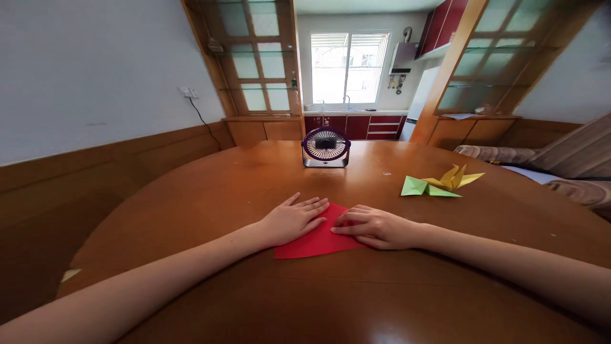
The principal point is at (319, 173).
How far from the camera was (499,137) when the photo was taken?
5.472ft

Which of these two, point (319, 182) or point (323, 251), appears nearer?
point (323, 251)

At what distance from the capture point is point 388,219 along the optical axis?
0.245 metres

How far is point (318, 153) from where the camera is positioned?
52.4 centimetres

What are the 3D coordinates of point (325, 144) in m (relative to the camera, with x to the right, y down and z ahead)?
(0.021, -0.129, 0.515)

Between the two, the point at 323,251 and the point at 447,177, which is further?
the point at 447,177

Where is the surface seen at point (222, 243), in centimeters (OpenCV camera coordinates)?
(-13.5, 12.9, 21.0)

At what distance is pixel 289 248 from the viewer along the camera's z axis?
0.242 metres

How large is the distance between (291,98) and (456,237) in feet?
6.540

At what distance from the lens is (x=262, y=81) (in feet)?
5.551

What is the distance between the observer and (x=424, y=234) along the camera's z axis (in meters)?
0.226

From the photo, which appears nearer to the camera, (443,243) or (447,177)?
(443,243)

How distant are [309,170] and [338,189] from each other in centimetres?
15.3

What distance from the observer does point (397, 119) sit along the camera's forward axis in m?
2.944

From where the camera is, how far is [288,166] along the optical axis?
550mm

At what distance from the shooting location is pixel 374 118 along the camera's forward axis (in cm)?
311.9

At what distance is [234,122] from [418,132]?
2129 millimetres

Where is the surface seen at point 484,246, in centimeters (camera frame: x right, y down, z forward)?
(21.7, 12.8, 20.0)

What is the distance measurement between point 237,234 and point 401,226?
0.246 meters

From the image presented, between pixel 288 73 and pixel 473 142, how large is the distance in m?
2.219

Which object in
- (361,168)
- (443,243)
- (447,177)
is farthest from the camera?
(361,168)

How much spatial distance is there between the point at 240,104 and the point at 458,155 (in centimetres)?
217.7

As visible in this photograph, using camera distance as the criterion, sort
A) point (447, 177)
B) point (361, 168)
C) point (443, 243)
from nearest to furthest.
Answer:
point (443, 243) → point (447, 177) → point (361, 168)
